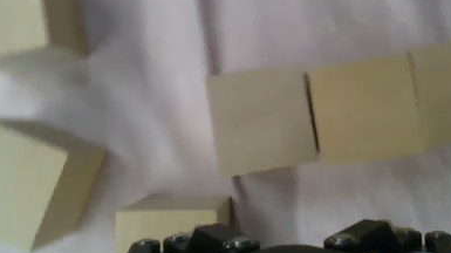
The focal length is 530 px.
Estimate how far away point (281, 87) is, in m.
0.309
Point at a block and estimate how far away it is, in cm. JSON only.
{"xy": [20, 189], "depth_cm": 30.6}
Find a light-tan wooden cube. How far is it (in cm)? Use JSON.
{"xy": [161, 216], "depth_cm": 30.3}
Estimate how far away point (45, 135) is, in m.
0.328
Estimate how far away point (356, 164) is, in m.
0.360
